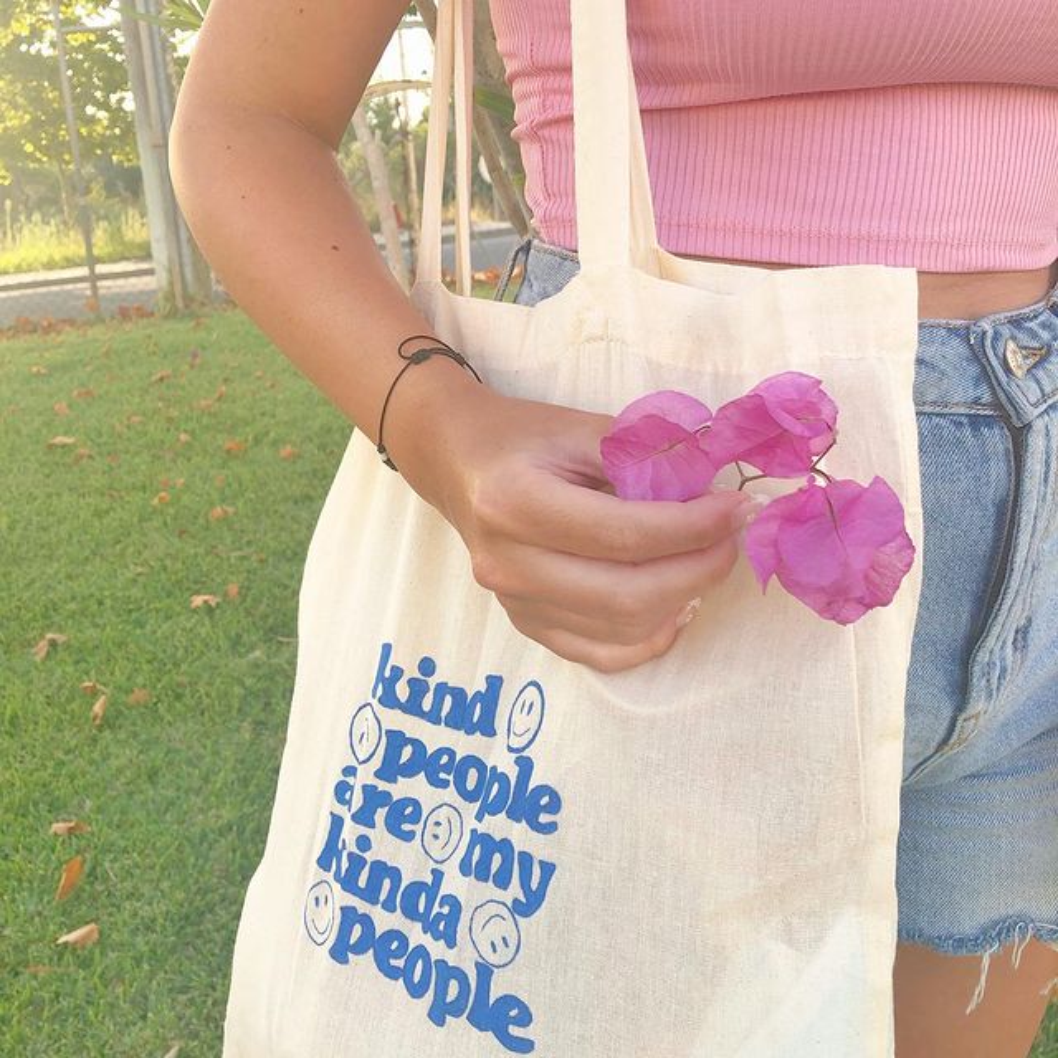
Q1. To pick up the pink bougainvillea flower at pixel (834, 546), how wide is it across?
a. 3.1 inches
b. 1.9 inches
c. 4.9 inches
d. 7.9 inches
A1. b.

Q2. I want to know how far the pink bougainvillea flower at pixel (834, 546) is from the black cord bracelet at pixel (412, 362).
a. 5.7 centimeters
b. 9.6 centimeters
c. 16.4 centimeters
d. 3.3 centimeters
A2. c.

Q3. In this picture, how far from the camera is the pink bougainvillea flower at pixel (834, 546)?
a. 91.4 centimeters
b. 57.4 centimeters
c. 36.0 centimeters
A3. b.

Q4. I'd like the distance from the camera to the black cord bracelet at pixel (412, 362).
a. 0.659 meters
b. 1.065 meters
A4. a.

